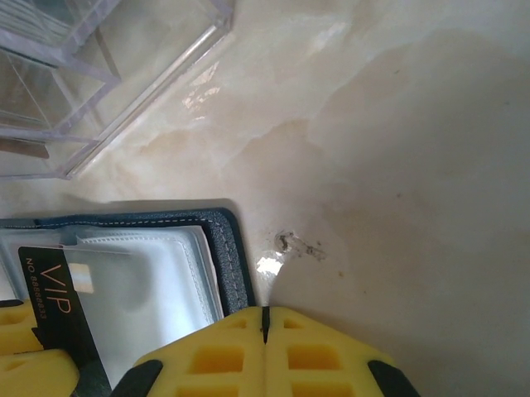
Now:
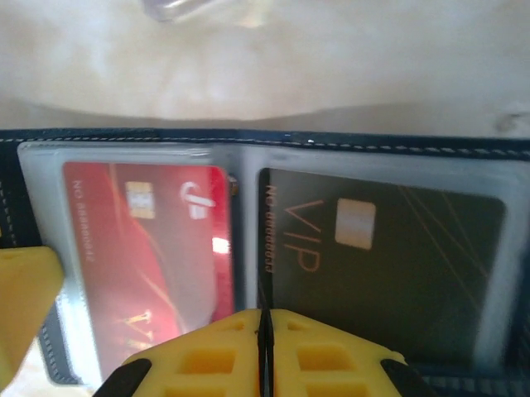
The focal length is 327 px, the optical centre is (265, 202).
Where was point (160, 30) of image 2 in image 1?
[72, 182]
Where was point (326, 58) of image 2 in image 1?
[157, 196]
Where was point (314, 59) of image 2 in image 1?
[151, 197]
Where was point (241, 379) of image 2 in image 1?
on the gripper
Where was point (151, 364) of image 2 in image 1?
on the gripper
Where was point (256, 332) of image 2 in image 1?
on the gripper
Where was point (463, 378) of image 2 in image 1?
out of view
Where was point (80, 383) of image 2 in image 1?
out of view
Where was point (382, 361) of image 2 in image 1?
on the gripper
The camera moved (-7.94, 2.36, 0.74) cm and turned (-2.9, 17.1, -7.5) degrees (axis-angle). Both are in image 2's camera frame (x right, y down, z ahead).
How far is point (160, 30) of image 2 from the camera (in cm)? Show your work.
Same point in image 1: (72, 182)
Lens distortion: small
With the camera's turn undone = (72, 182) rotated by (2.9, -17.1, 7.5) degrees = (-88, 117)
Disparity in x = -88 - 160 = -248 px
Pixels from centre = -88 - 265 = -353 px
Depth = (focal length * move right - pixels from centre * move ahead) / disparity = (327 * (-7.94) - (-353) * 0.74) / (-248) = (-2596.38 - (-261.22)) / (-248) = -2335.16 / (-248) = 9.4 cm
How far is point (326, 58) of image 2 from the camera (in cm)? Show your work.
Same point in image 1: (157, 196)
Lens distortion: small
With the camera's turn undone = (157, 196) rotated by (2.9, -17.1, 7.5) degrees = (36, 153)
Disparity in x = 36 - 326 = -290 px
Pixels from centre = 36 - 265 = -229 px
Depth = (focal length * move right - pixels from centre * move ahead) / disparity = (327 * (-7.94) - (-229) * 0.74) / (-290) = (-2596.38 - (-169.46)) / (-290) = -2426.92 / (-290) = 8.4 cm
